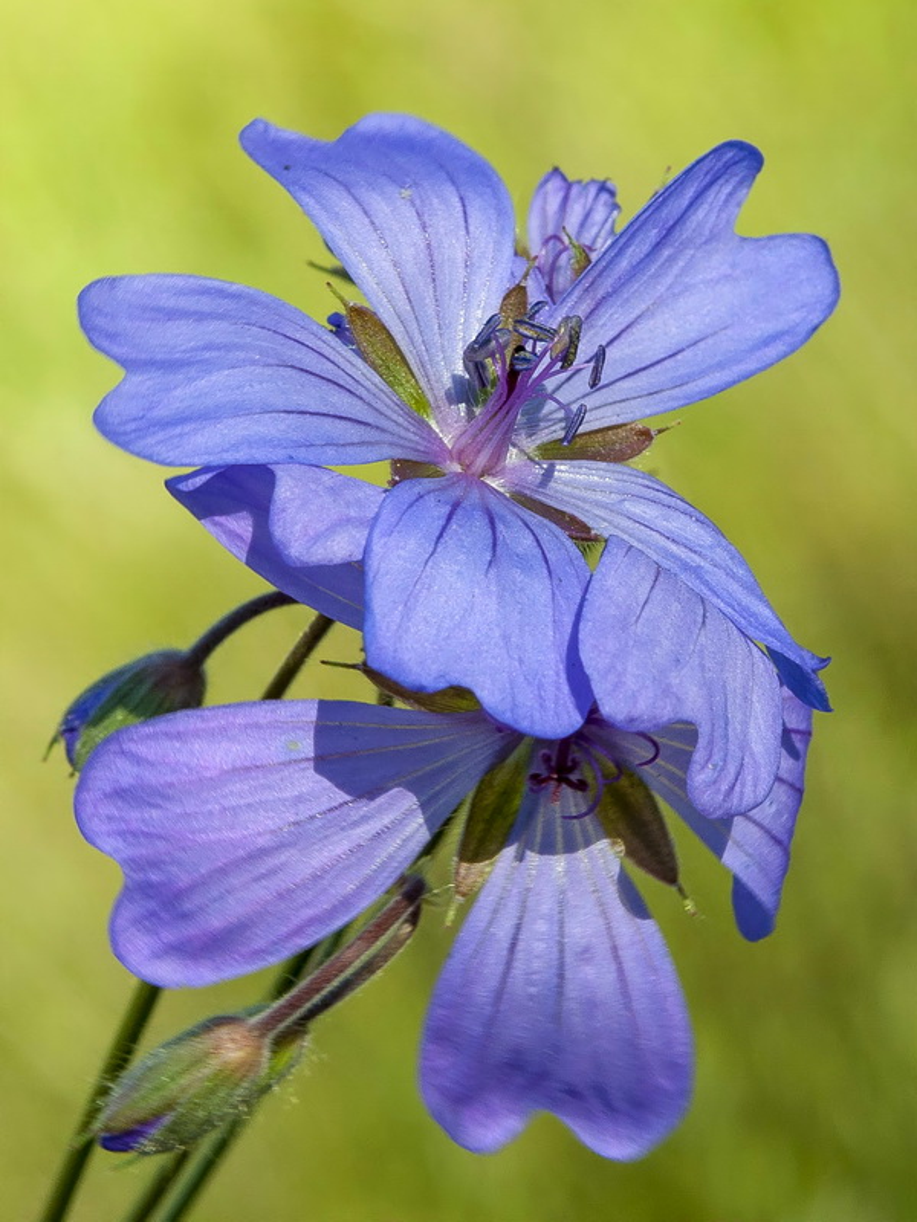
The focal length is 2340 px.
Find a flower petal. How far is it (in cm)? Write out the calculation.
Pixel: (266, 824)
Edges: (126, 879), (508, 735)
Span in the image = √((508 - 126)² + (879 - 735)²) = 408 px
Real span ≈ 1.9 cm
Distance from the camera = focal length · real span / span in the image = 2340 · 1.9 / 408 = 10.9 cm
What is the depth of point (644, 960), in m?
0.118
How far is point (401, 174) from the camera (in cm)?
11.8
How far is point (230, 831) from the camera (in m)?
0.109
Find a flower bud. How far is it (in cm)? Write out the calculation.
Pixel: (194, 1085)
Edges: (97, 1137), (301, 1028)
Span in the image = √((301 - 97)² + (1137 - 1028)²) = 231 px
Real span ≈ 1.1 cm
Distance from the camera = focal length · real span / span in the image = 2340 · 1.1 / 231 = 11.1 cm
